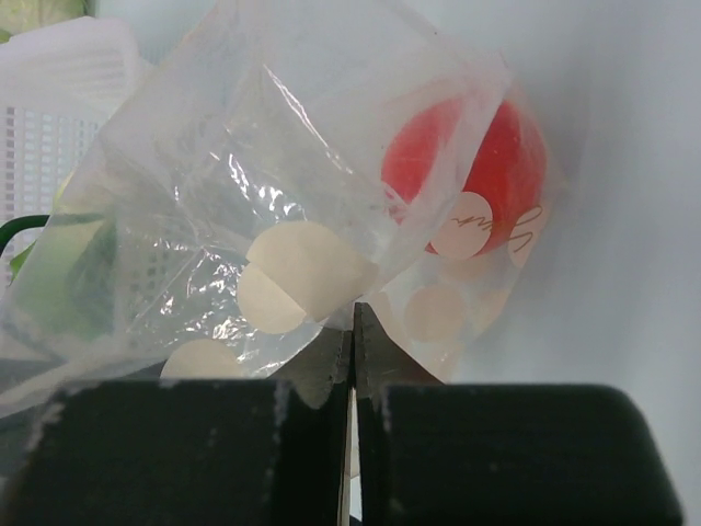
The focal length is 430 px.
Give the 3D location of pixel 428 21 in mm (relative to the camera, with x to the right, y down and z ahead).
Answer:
(53, -166, 275)

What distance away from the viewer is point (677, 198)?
0.207 meters

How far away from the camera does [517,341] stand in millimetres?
251

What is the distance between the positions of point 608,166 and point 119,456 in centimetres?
25.5

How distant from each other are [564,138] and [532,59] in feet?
0.169

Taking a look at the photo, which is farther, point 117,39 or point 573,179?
point 117,39

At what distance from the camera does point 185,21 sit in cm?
41.6

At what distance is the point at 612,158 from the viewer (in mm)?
221

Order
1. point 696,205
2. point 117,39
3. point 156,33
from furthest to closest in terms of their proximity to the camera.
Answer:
1. point 156,33
2. point 117,39
3. point 696,205

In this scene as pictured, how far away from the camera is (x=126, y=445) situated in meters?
0.036

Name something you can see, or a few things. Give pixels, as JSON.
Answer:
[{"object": "zip-top bag", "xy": [275, 164]}]

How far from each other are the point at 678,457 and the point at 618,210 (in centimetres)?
12.7

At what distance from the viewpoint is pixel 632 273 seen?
8.58 inches

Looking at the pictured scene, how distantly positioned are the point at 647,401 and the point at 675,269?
0.069 m

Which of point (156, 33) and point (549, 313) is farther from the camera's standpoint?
point (156, 33)

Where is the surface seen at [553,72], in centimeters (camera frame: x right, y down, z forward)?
(11.7, -11.4, 23.7)

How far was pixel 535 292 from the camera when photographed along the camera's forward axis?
24.4 cm

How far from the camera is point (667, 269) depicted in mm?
210
